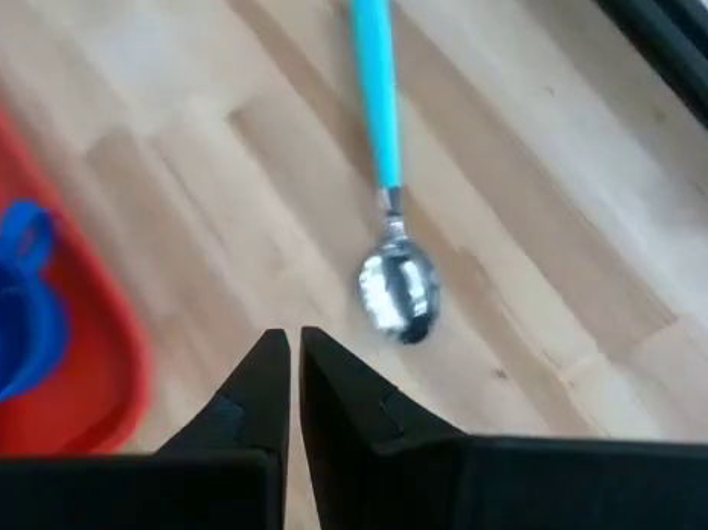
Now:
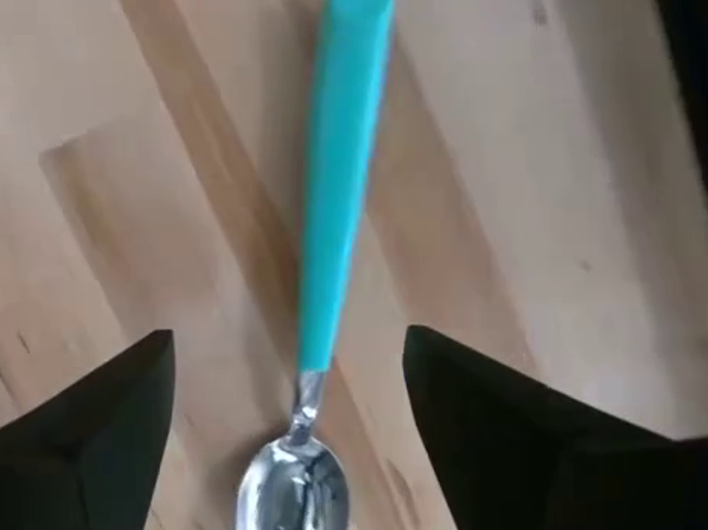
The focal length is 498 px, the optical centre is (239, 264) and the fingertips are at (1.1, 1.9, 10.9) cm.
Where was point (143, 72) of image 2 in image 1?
[266, 59]
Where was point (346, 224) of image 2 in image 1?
[384, 89]
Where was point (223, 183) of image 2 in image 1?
[318, 103]
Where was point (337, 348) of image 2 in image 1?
[405, 174]
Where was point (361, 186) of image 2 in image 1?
[389, 70]
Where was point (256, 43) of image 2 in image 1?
[319, 27]
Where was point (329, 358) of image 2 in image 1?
[398, 177]
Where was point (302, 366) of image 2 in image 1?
[381, 184]
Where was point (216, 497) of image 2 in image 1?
[354, 292]
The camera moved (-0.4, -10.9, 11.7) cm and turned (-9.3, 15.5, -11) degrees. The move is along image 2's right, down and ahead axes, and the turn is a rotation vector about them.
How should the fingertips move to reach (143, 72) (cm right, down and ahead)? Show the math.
Same point in image 1: (266, 59)
Lens distortion: small
Without the rotation = (266, 59) rotated by (9.3, -15.5, 11) degrees = (178, -50)
Parallax in y = -50 - 72 = -122 px
Pixels from centre = -50 - 264 = -314 px
Depth = (focal length * move down - pixels from centre * move ahead) / parallax = (498 * (-10.9) - (-314) * 11.7) / (-122) = (-5428.2 - (-3673.8)) / (-122) = -1754.4 / (-122) = 14.4 cm
Right of the camera = (x - centre x) * depth / focal length = (143 - 239) * 14.4 / 498 = -2.8 cm
Down from the camera = (y - centre y) * depth / focal length = (72 - 264) * 14.4 / 498 = -5.6 cm
From the fingertips = (right, down, depth) - fingertips = (-2.8, -5.6, 14.4) - (1.1, 1.9, 10.9) = (-3.9, -7.5, 3.5) cm
Between the fingers? no
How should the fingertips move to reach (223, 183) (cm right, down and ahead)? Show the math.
Same point in image 1: (318, 103)
Lens distortion: small
Without the rotation = (318, 103) rotated by (9.3, -15.5, 11) degrees = (223, 18)
Parallax in y = 18 - 183 = -165 px
Pixels from centre = 18 - 264 = -246 px
Depth = (focal length * move down - pixels from centre * move ahead) / parallax = (498 * (-10.9) - (-246) * 11.7) / (-165) = (-5428.2 - (-2878.2)) / (-165) = -2550 / (-165) = 15.5 cm
Right of the camera = (x - centre x) * depth / focal length = (223 - 239) * 15.5 / 498 = -0.5 cm
Down from the camera = (y - centre y) * depth / focal length = (183 - 264) * 15.5 / 498 = -2.5 cm
From the fingertips = (right, down, depth) - fingertips = (-0.5, -2.5, 15.5) - (1.1, 1.9, 10.9) = (-1.6, -4.4, 4.6) cm
Between the fingers? no
